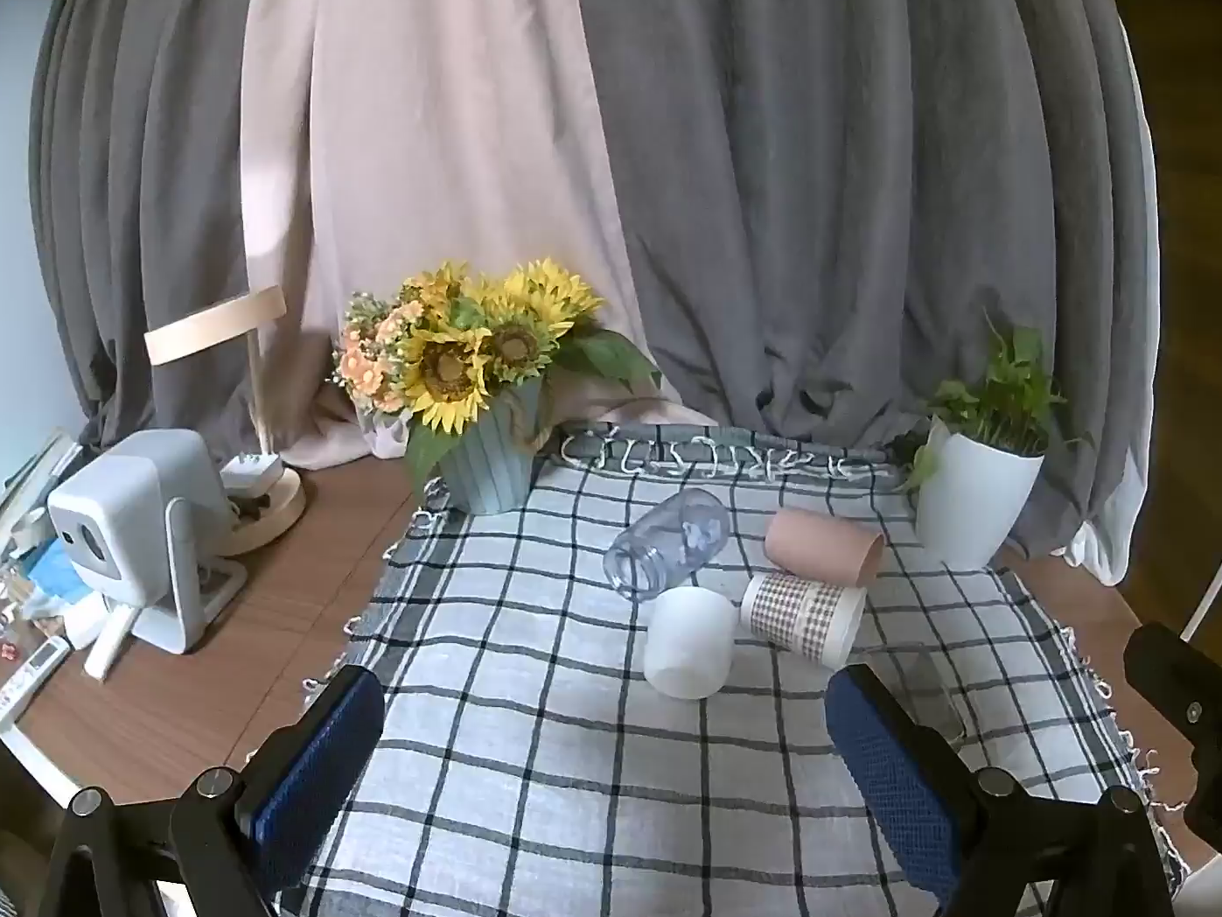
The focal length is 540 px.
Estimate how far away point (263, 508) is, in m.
0.558
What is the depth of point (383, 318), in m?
0.434
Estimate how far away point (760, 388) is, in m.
0.623
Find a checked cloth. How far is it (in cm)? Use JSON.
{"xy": [576, 807], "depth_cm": 30.9}
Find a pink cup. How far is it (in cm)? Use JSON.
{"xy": [823, 546], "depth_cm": 45.7}
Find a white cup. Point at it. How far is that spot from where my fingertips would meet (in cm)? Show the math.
Where the fingertips would meet: at (603, 656), depth ≈ 13.1 cm
White cup: at (690, 642), depth ≈ 36.4 cm
Forward = object depth − fingertip depth = 36.4 − 13.1 = 23.3 cm
Right of the fingertips ≈ 6.0 cm
Down from the fingertips ≈ 5.3 cm
Total distance = √(forward² + right² + down²) = √(23.3² + 6.0² + 5.3²) = 24.6 cm
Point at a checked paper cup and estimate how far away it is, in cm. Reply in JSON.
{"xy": [801, 619], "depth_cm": 38.8}
